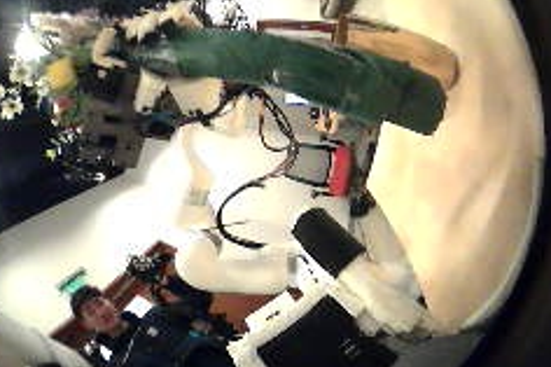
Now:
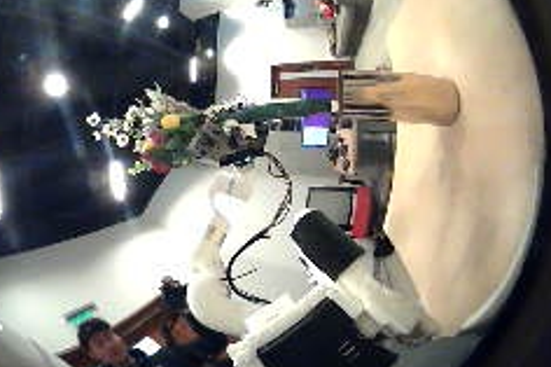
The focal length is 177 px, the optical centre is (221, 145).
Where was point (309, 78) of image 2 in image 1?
[294, 36]
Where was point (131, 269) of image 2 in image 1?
[117, 229]
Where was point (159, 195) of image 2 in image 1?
[140, 155]
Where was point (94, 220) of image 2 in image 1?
[75, 185]
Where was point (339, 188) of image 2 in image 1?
[320, 146]
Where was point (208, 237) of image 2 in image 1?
[194, 187]
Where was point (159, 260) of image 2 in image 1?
[143, 217]
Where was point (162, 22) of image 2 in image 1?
out of view
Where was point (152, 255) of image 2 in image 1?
[136, 213]
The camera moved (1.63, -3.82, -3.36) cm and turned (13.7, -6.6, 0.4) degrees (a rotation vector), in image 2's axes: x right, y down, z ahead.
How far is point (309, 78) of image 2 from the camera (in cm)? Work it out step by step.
Match in image 1: (294, 36)
Lens distortion: too large to triangulate
Depth ≈ 369.8 cm
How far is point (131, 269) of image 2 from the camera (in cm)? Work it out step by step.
Match in image 1: (117, 229)
Lens distortion: too large to triangulate
Depth ≈ 169.9 cm
